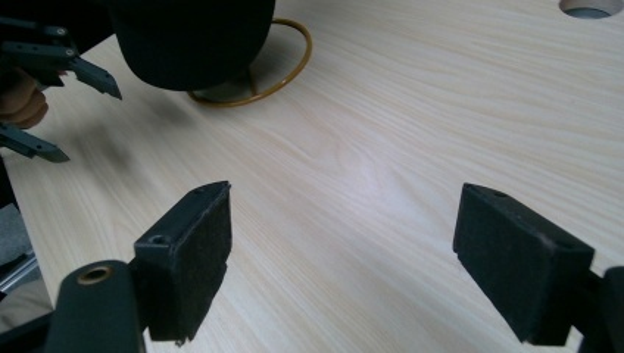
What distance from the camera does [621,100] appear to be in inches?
9.45

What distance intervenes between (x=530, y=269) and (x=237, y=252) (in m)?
0.209

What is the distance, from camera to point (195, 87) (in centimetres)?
29.3

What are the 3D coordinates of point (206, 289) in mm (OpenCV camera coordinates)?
(-25, 27, 78)

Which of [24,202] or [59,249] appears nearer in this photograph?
[59,249]

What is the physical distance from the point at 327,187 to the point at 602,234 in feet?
0.586

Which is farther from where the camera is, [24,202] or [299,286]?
[24,202]

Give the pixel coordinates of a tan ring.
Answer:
(284,69)

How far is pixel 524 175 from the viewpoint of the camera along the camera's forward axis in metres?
0.226

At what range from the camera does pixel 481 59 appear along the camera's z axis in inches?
11.69

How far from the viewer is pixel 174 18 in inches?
10.27

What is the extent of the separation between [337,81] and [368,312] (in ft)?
0.728

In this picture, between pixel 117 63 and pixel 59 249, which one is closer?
pixel 59 249

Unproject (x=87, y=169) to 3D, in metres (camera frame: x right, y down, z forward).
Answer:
(-0.243, -0.007, 0.345)

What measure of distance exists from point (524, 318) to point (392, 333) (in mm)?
136

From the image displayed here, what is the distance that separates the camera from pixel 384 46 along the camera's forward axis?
340 mm

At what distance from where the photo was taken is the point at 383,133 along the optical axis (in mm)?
276

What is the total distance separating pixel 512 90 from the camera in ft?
0.885
